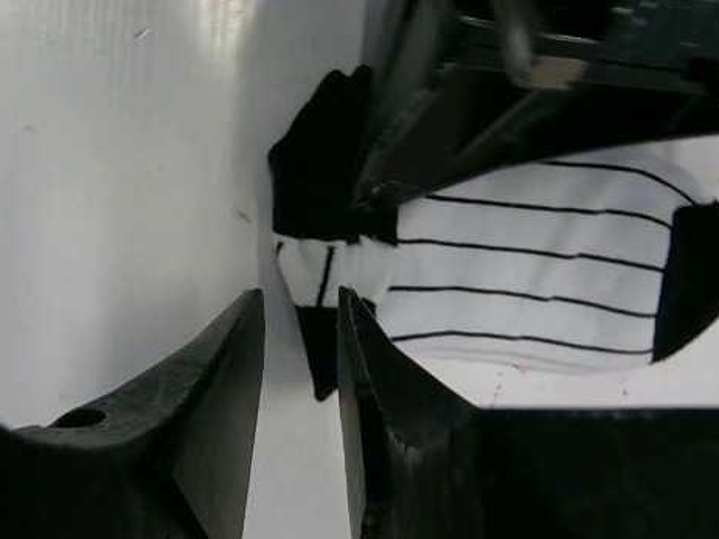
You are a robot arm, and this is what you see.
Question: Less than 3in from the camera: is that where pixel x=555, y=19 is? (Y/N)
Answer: N

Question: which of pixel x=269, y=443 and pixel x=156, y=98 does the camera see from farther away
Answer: pixel x=269, y=443

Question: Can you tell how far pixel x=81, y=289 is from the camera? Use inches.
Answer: 6.6

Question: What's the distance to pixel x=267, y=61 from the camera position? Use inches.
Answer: 6.8

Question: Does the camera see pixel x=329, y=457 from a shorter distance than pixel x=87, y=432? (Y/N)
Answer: N

